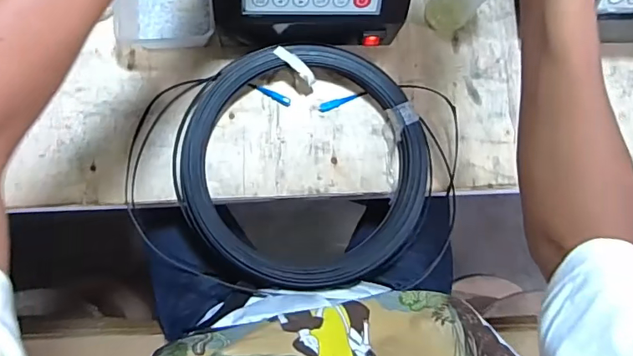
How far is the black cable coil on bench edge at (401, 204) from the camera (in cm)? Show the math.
Endpoints: (175, 168), (431, 168)
Physical size ≈ 31.4 cm
Apparent size = 431 − 175 = 256 px
Focal length ≈ 480 px
Depth = focal length × physical size / apparent size = 480 × 31.4 / 256 = 58.9 cm
